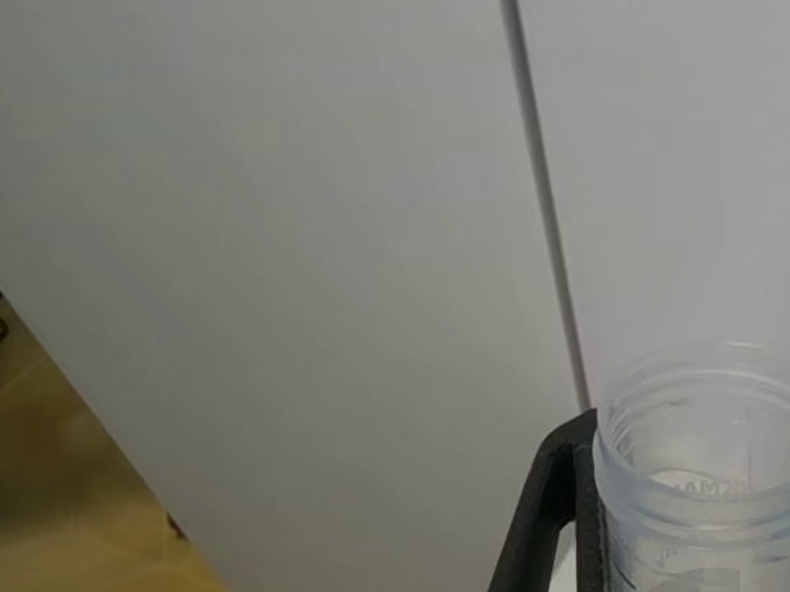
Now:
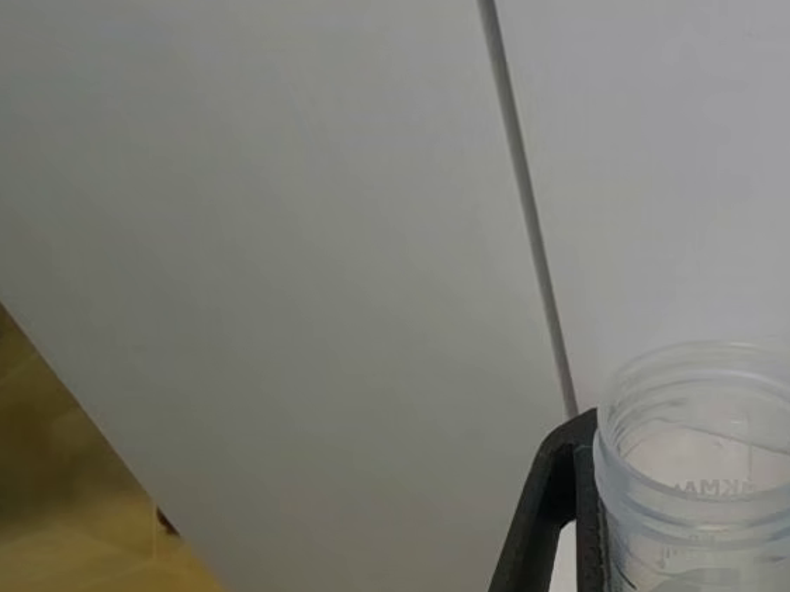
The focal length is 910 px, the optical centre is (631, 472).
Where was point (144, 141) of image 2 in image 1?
[177, 184]
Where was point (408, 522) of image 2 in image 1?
[426, 547]
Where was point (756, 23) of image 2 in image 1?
[788, 113]
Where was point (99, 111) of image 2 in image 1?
[133, 155]
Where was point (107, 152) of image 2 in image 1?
[140, 192]
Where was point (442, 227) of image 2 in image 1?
[471, 279]
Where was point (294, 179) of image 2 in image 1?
[326, 227]
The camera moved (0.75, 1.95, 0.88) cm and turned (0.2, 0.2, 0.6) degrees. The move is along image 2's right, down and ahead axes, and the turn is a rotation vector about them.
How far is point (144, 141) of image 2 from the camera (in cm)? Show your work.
In image 1: (177, 184)
Lens distortion: small
Corrected for the turn = (177, 184) rotated by (-0.2, -0.2, -0.6) degrees = (171, 192)
Shift in y = 192 - 141 = 51 px
Pixels from centre = 192 - 472 = -280 px
Depth = (focal length * move down - pixels from centre * move ahead) / shift = (910 * 1.95 - (-280) * 0.88) / 51 = (1774.5 - (-246.4)) / 51 = 2020.9 / 51 = 39.6 cm
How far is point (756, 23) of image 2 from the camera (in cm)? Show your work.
In image 1: (788, 113)
Lens distortion: small
Corrected for the turn = (788, 113) rotated by (-0.2, -0.2, -0.6) degrees = (781, 115)
Shift in y = 115 - 23 = 92 px
Pixels from centre = 115 - 472 = -357 px
Depth = (focal length * move down - pixels from centre * move ahead) / shift = (910 * 1.95 - (-357) * 0.88) / 92 = (1774.5 - (-314.16)) / 92 = 2088.66 / 92 = 22.7 cm
